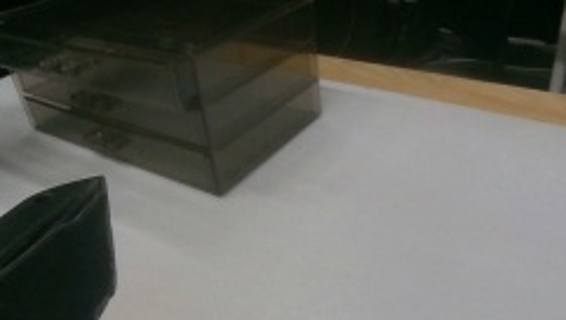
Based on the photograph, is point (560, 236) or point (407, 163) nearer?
point (560, 236)

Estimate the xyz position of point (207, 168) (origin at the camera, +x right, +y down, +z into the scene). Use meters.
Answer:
(-0.050, 0.006, 0.345)

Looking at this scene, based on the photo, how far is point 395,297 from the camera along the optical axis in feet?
0.862

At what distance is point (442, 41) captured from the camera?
6.947ft

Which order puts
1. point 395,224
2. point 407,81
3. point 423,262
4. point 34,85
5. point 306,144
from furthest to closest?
1. point 407,81
2. point 34,85
3. point 306,144
4. point 395,224
5. point 423,262

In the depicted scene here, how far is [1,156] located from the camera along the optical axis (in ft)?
1.452

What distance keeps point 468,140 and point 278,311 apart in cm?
20.7

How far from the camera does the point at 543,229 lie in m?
0.291

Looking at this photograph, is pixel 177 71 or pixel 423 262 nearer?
pixel 423 262

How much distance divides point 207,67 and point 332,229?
0.410 ft

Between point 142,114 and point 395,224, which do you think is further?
point 142,114

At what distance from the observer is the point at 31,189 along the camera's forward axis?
0.394 metres

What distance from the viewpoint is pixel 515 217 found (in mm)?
302

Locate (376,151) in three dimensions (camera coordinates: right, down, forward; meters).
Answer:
(0.071, -0.006, 0.382)

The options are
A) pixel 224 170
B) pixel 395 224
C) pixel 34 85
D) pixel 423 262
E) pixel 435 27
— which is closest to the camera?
pixel 423 262

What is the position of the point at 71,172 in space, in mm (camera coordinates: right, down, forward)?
(-164, 10, 406)

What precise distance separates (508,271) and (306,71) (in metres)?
0.214

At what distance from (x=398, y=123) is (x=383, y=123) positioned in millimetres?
11

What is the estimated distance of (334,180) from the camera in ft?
1.171

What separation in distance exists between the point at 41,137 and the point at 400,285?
1.151 ft

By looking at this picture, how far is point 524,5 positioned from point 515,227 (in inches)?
68.75

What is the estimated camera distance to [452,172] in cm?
34.8

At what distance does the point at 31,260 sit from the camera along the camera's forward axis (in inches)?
2.68
